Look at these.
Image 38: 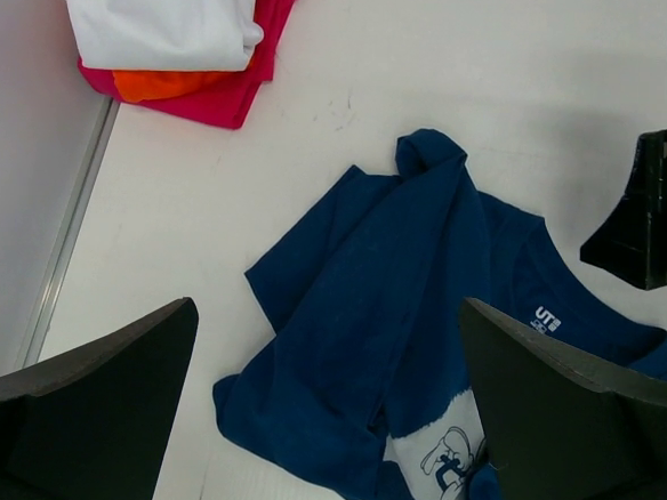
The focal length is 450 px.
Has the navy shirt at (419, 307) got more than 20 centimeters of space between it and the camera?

yes

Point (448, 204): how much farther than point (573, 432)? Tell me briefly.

Roughly 32.5 centimeters.

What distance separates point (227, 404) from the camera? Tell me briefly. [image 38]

About 39.9 centimeters.

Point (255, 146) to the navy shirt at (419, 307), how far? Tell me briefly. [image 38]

approx 23.7 centimeters

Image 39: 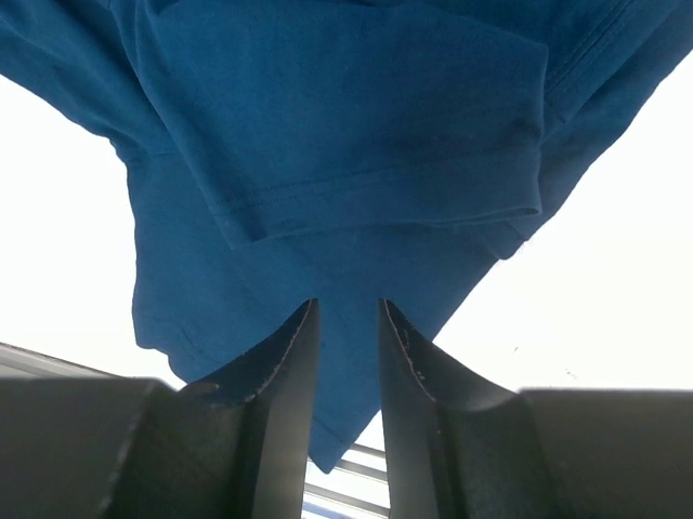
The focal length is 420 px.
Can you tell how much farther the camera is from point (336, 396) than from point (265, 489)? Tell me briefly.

Estimated 18.1 centimeters.

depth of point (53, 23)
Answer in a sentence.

It's 20.1 centimeters away.

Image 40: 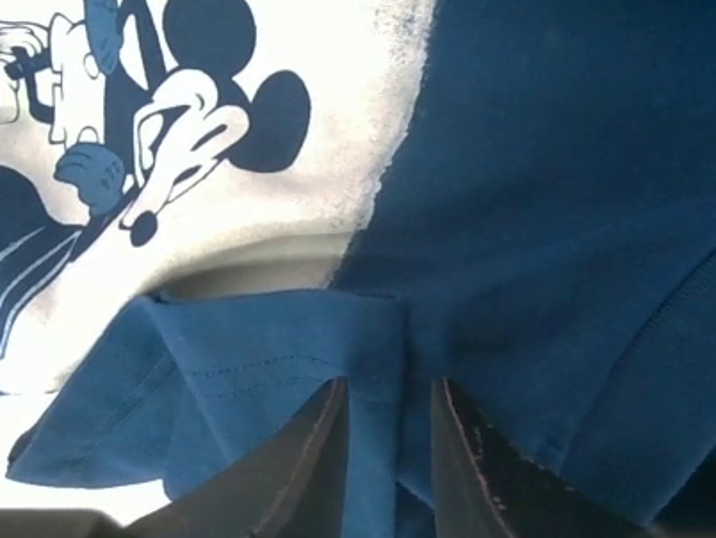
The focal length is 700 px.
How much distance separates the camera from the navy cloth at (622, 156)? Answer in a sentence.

The navy cloth at (622, 156) sits about 14.1 centimeters away.

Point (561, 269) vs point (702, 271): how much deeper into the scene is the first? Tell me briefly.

Around 2.1 centimeters, I think.

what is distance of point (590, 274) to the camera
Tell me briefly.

Looks like 14.1 centimeters.

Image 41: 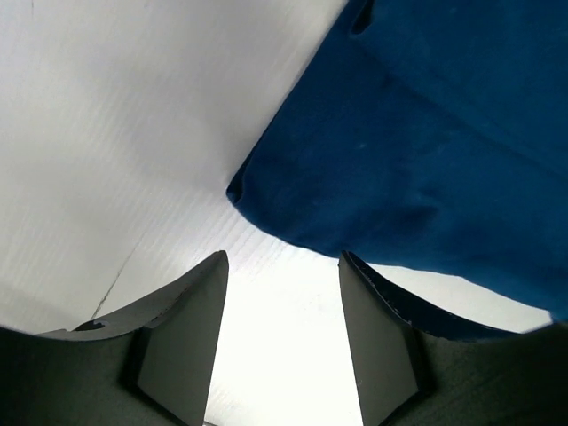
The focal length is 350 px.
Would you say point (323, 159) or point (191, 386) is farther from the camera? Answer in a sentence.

It would be point (323, 159).

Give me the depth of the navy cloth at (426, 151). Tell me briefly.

16.4 centimeters, roughly.

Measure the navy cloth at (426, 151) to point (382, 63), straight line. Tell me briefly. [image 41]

Estimated: 4.6 centimeters.

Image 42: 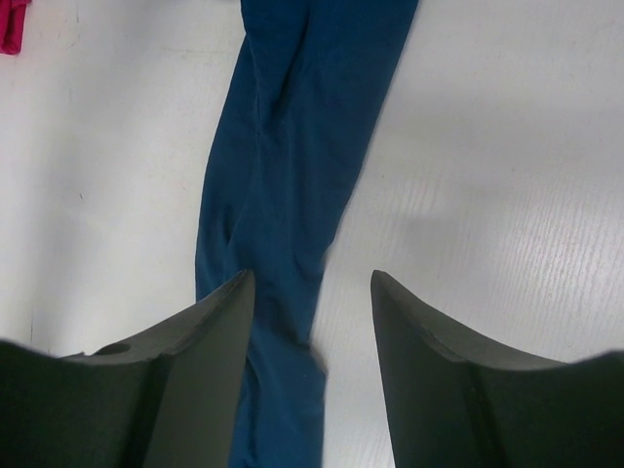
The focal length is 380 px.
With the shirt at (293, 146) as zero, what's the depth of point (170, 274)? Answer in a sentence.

It's 9.5 centimeters farther away.

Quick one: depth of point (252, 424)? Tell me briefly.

Somewhere near 35.7 centimeters.

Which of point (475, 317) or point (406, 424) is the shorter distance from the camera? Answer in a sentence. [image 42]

The nearer one is point (406, 424).

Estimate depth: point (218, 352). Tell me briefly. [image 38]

Around 42.8 centimeters.

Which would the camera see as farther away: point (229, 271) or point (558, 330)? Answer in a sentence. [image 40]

The more distant is point (229, 271).

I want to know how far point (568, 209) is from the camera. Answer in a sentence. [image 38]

Point (568, 209) sits about 41.2 centimeters away.

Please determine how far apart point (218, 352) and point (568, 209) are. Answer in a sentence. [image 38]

They're about 35.4 centimeters apart.

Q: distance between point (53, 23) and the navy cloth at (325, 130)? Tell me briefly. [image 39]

Approximately 14.5 centimeters.

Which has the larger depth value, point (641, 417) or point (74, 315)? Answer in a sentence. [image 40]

Point (74, 315) lies farther out.

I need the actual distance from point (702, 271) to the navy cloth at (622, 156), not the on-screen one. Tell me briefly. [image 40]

Roughly 3.0 centimeters.

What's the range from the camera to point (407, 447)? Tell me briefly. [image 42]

Depth: 9.3 centimeters.

